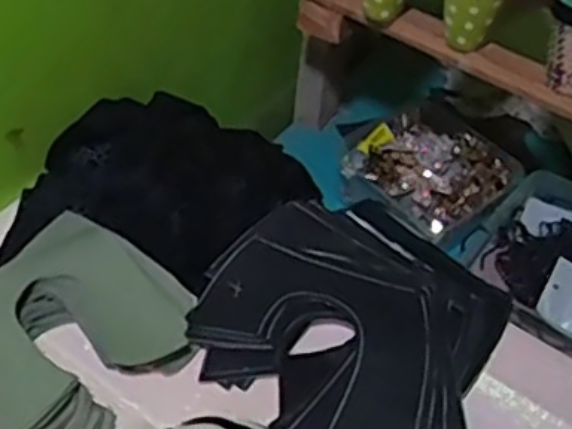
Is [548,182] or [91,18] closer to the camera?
[91,18]

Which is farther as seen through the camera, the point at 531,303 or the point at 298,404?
the point at 531,303

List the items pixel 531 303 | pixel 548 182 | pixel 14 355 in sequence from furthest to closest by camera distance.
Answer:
1. pixel 548 182
2. pixel 531 303
3. pixel 14 355

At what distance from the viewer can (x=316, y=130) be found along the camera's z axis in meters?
1.021

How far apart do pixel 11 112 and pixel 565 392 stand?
488mm

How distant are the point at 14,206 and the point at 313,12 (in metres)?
0.351

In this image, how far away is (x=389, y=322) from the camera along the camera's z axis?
667mm

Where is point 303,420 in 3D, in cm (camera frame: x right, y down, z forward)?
(1.3, 14.9, 62.9)

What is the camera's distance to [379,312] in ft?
2.199

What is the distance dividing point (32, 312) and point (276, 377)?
0.649 feet

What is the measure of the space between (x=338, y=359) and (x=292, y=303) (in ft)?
0.184

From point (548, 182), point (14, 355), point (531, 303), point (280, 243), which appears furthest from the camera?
point (548, 182)

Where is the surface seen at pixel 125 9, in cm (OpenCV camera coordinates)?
(-14.2, -18.2, 74.2)

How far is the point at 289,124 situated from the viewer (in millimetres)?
1055

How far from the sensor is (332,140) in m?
1.016

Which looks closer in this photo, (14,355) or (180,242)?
(14,355)

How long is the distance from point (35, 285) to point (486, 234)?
1.541ft

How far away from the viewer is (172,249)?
2.300 ft

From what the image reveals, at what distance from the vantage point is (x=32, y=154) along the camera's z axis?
2.390 ft

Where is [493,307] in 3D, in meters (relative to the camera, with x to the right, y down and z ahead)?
(0.166, 0.074, 0.685)

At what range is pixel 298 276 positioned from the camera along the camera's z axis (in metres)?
0.682

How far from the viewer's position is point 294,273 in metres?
0.684

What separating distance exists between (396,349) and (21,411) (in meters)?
0.274
